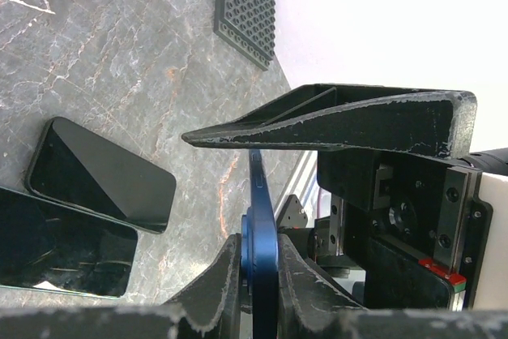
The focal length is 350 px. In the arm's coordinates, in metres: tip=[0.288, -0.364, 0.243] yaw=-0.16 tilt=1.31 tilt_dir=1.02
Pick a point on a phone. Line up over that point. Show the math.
Phone: at (20, 242)
Spot straight below the gripper: (33, 256)
Error right in the image ≈ -0.010 m
Error up in the image ≈ 0.010 m
Image right, in the arm's axes = (cos(yaw), sin(yaw)) = (cos(-0.16), sin(-0.16)) = (0.987, -0.159)
Image up, in the arm's axes = (-sin(yaw), cos(yaw)) = (0.159, 0.987)
Move = error right × image right + error up × image up = -0.010 × (0.987, -0.159) + 0.010 × (0.159, 0.987) = (-0.008, 0.011) m
New position = tip + move = (0.288, -0.364) + (-0.008, 0.011) = (0.280, -0.353) m
Length of the move = √((-0.008)² + 0.011²) = 0.014 m
Lined up before moving (within 0.02 m)? 0.014 < 0.02, so yes
